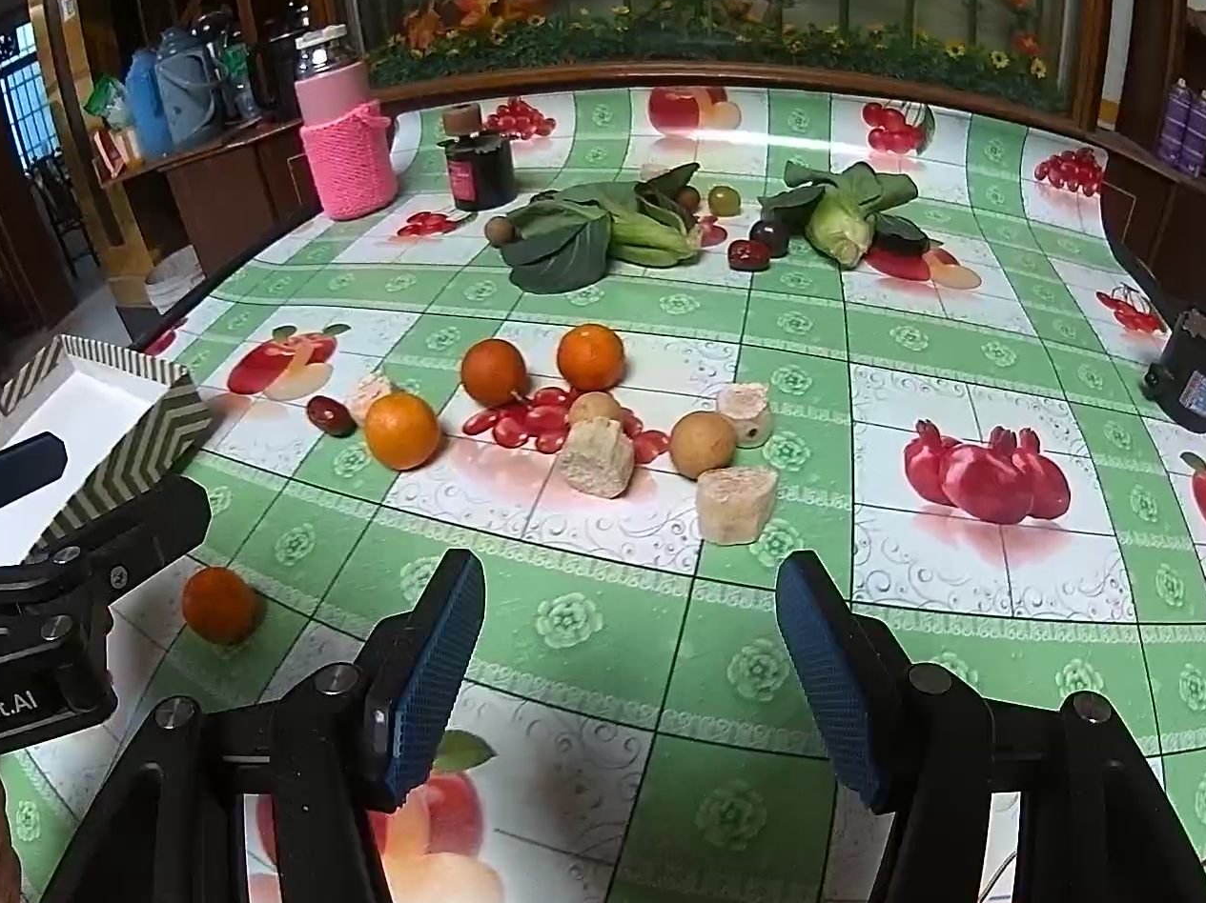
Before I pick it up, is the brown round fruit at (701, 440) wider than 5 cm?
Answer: No.
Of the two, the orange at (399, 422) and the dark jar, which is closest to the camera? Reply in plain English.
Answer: The orange, I think.
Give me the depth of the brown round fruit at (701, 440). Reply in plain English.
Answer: I'd estimate 22.6 cm.
